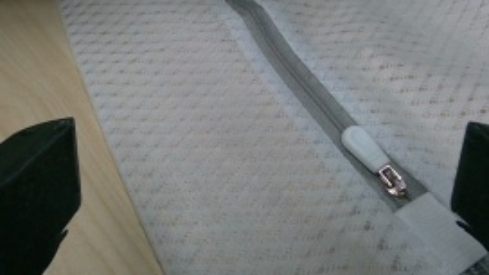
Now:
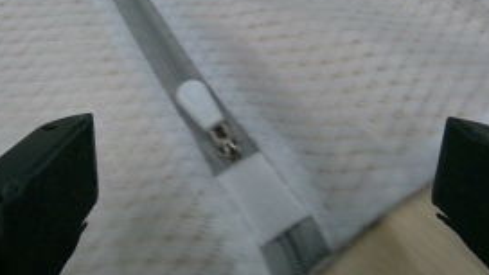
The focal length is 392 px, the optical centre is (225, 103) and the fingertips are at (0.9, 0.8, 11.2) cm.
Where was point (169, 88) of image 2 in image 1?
[330, 133]
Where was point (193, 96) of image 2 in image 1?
[359, 141]
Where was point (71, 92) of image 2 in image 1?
[240, 132]
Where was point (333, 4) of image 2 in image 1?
[458, 62]
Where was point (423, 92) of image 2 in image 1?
out of view
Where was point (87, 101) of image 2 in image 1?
[256, 140]
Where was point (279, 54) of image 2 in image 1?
[421, 105]
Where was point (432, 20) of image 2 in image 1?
out of view
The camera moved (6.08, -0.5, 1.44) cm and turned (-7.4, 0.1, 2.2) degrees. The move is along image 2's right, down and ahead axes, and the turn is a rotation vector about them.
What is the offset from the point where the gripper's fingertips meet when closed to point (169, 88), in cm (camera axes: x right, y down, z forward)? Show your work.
In image 1: (330, 133)
Lens distortion: small
Without the rotation = (330, 133) rotated by (7.4, -0.1, -2.2) degrees = (329, 78)
Parallax in x = 329 - 169 = 160 px
Pixels from centre = 329 - 225 = 104 px
Depth = (focal length * move right - pixels from centre * move ahead) / parallax = (392 * 6.08 - 104 * 1.44) / 160 = (2383.36 - 149.76) / 160 = 2233.6 / 160 = 14.0 cm
Right of the camera = (x - centre x) * depth / focal length = (169 - 225) * 14.0 / 392 = -2.0 cm
Down from the camera = (y - centre y) * depth / focal length = (88 - 103) * 14.0 / 392 = -0.5 cm
Offset = (right, down, depth) - fingertips = (-2.0, -0.5, 14.0) - (0.9, 0.8, 11.2) = (-2.9, -1.3, 2.8) cm
Is that point where the fingertips would close? no
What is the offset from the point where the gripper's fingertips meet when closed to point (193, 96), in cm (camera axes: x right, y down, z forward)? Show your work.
In image 1: (359, 141)
Lens distortion: small
Without the rotation = (359, 141) rotated by (7.4, -0.1, -2.2) degrees = (358, 85)
Parallax in x = 358 - 193 = 165 px
Pixels from centre = 358 - 225 = 133 px
Depth = (focal length * move right - pixels from centre * move ahead) / parallax = (392 * 6.08 - 133 * 1.44) / 165 = (2383.36 - 191.52) / 165 = 2191.84 / 165 = 13.3 cm
Right of the camera = (x - centre x) * depth / focal length = (193 - 225) * 13.3 / 392 = -1.1 cm
Down from the camera = (y - centre y) * depth / focal length = (96 - 103) * 13.3 / 392 = -0.2 cm
Offset = (right, down, depth) - fingertips = (-1.1, -0.2, 13.3) - (0.9, 0.8, 11.2) = (-2.0, -1.0, 2.1) cm
Is that point where the fingertips would close? no
